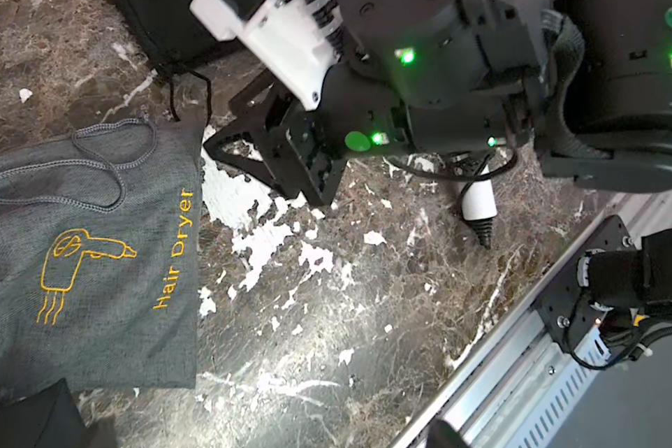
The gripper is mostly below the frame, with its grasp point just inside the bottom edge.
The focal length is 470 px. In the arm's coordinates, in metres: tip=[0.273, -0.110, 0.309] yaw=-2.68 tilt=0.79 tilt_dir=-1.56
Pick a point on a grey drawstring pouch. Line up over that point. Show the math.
Grey drawstring pouch: at (33, 277)
Where the gripper would land: (117, 334)
Gap right in the picture ≈ -0.056 m
Gap up in the picture ≈ 0.037 m
Picture right, in the arm's axes = (cos(yaw), sin(yaw)) = (cos(-2.68), sin(-2.68)) = (-0.895, -0.445)
Picture up, in the arm's axes = (-sin(yaw), cos(yaw)) = (0.445, -0.895)
Move = gap right × picture right + gap up × picture up = -0.056 × (-0.895, -0.445) + 0.037 × (0.445, -0.895) = (0.067, -0.008) m
New position = tip + move = (0.273, -0.110) + (0.067, -0.008) = (0.340, -0.118) m
Distance to move = √(0.067² + (-0.008)²) = 0.067 m
Lined up to begin with (within 0.02 m)? 0.067 ≥ 0.02, so no
